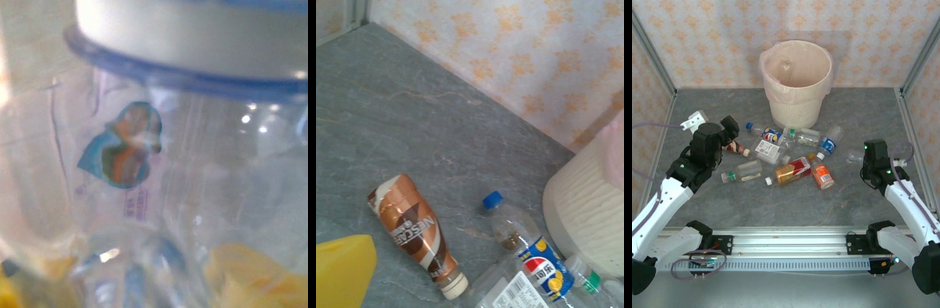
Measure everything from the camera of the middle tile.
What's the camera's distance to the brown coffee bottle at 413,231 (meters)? about 0.293 meters
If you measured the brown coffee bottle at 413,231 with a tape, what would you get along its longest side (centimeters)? about 16.4 centimeters
